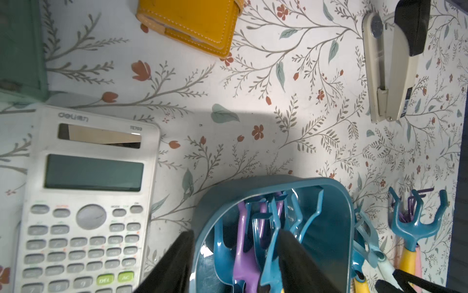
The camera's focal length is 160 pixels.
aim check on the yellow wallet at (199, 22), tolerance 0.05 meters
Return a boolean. false
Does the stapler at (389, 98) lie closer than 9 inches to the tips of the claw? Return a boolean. false
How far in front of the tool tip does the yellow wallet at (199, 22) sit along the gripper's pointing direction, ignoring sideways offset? 10.3 centimeters
